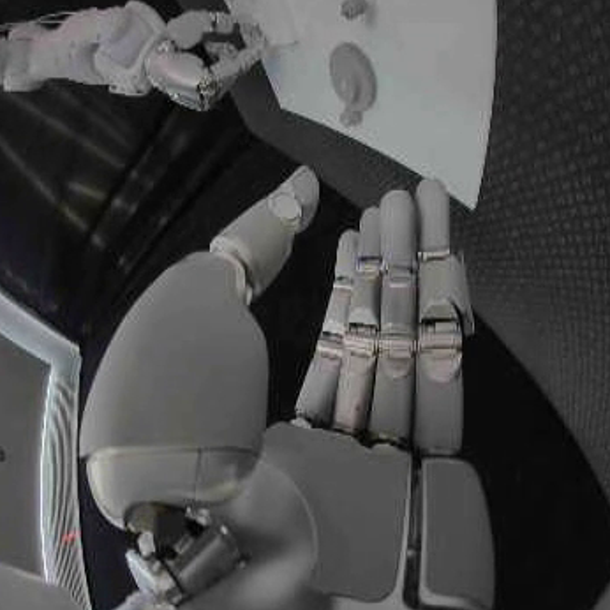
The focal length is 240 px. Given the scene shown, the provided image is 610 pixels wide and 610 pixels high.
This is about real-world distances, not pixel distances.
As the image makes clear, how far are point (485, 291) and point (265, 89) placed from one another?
1.658 feet

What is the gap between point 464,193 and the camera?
19.2 cm

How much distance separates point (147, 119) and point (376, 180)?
1462 millimetres

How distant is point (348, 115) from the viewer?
0.795 ft

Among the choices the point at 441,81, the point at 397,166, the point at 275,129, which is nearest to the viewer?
the point at 441,81

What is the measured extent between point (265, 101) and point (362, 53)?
0.39 m

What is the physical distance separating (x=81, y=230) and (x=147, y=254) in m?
0.52

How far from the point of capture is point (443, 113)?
15.7 centimetres

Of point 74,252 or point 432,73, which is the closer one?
point 432,73

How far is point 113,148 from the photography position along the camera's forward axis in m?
1.03

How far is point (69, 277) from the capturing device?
47.15 inches

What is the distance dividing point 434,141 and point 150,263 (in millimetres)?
1736

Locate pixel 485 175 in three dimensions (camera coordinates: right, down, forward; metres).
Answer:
(0.158, -0.086, 0.163)

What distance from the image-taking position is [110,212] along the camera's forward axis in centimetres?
123.6

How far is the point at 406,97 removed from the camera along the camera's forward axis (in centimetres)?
17.8

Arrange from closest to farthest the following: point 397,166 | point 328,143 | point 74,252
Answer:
point 397,166 → point 328,143 → point 74,252

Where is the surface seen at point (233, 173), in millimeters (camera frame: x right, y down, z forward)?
(-483, -724, 1497)

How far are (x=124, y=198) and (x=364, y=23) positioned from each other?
170.9cm

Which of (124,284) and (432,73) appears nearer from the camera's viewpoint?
(432,73)

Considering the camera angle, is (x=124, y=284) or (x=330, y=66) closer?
(x=330, y=66)

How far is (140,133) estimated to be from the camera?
107.3 centimetres

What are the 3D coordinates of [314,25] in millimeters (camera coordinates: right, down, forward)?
(17, -244, 193)

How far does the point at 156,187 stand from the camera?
133.8 cm
